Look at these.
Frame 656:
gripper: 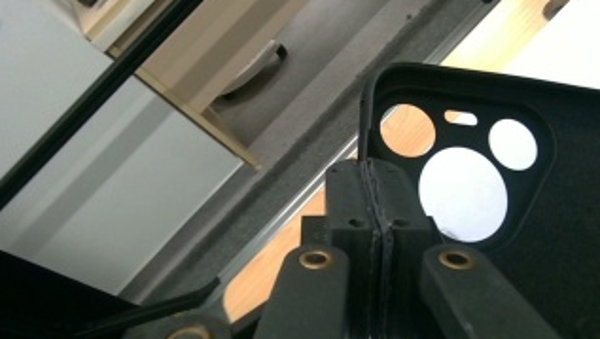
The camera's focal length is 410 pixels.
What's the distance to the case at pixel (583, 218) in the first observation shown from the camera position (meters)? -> 0.13
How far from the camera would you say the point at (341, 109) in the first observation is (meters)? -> 1.54
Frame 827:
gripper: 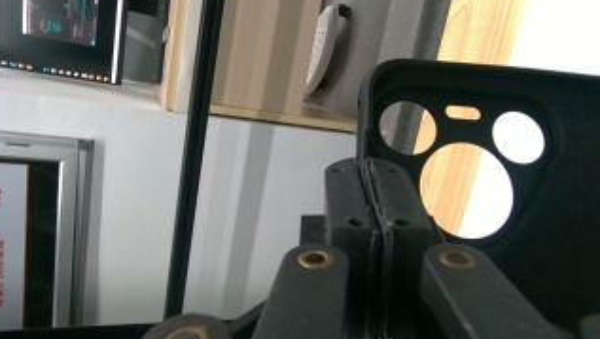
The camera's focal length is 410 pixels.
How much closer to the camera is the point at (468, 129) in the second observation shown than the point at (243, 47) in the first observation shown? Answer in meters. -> 1.28
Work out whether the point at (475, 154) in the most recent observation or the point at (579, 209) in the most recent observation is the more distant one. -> point at (475, 154) in the most recent observation
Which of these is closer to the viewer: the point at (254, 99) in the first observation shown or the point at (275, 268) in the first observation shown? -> point at (275, 268) in the first observation shown
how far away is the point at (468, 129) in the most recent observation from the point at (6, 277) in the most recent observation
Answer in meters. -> 1.34
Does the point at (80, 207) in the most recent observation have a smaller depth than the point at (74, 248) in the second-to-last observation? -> Yes
